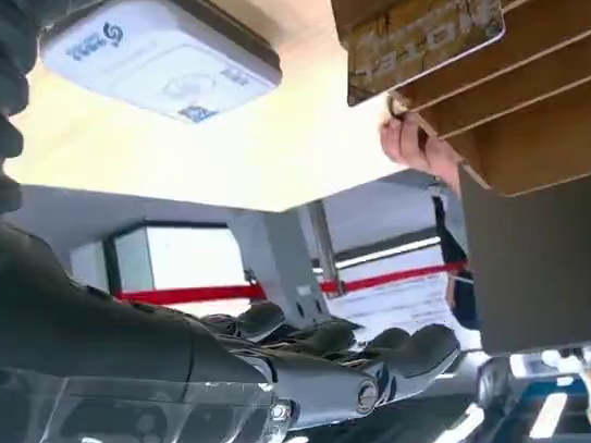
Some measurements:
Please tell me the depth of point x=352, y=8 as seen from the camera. About 17.1 cm.
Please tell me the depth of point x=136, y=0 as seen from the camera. About 22.9 cm.
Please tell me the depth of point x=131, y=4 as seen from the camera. About 23.0 cm.
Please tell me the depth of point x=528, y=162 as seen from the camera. About 24.4 cm.
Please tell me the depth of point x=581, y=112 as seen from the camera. About 22.9 cm.
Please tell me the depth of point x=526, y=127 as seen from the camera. About 24.6 cm.
